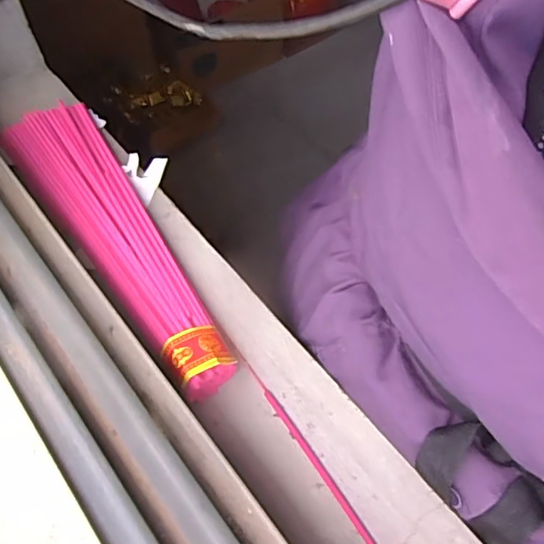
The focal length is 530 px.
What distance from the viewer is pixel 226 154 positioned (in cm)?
172.6

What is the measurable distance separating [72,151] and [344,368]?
0.30 m

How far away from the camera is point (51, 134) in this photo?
0.46 metres

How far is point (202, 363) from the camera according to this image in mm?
327

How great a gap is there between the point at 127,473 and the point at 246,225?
142.0 cm

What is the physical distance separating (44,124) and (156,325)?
244 mm

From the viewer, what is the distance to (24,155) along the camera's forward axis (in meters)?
0.45

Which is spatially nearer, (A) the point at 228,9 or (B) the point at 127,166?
(B) the point at 127,166

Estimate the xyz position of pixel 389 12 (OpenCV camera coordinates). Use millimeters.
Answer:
(37, -81, 168)

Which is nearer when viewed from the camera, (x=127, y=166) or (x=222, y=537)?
(x=222, y=537)

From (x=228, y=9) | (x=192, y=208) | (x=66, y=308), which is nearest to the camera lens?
(x=66, y=308)

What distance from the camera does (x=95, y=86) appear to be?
5.263ft

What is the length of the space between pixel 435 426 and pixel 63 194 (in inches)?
12.63

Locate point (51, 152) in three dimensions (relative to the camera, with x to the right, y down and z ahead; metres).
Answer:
(-0.188, -0.102, 0.449)

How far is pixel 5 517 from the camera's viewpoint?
0.31 metres

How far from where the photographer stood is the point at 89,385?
0.32 m

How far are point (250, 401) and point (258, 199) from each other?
55.60 inches

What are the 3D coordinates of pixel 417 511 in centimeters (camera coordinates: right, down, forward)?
(8.5, 14.0, 31.1)

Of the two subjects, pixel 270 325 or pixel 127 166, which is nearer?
pixel 270 325

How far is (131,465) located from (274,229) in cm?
142.7

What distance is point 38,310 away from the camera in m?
0.35

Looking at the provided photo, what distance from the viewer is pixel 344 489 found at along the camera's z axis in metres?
0.32

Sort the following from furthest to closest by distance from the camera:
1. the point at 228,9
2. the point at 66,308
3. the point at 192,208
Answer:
1. the point at 228,9
2. the point at 192,208
3. the point at 66,308
